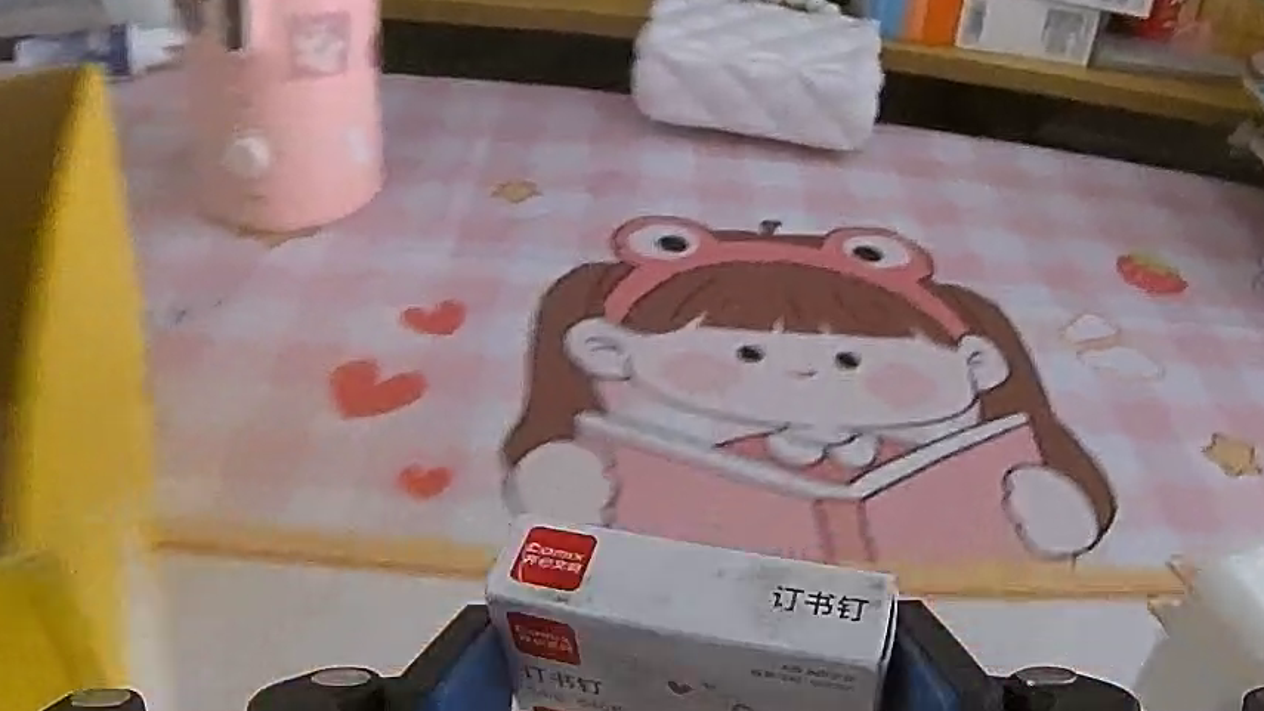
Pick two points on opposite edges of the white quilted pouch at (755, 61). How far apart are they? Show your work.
Physical size ≈ 12.5 cm
Edge pixels: (634, 42), (883, 81)
Size in pixels = √((883 - 634)² + (81 - 42)²) = 252 px
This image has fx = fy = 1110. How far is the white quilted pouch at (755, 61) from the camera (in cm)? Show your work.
Depth = focal length · physical size / size in pixels = 1110 · 12.5 / 252 = 55.1 cm
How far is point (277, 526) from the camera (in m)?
0.31
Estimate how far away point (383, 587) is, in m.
0.30
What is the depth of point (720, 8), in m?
0.56
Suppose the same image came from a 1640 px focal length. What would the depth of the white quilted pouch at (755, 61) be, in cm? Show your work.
Depth = focal length · physical size / size in pixels = 1640 · 12.5 / 252 = 81.3 cm
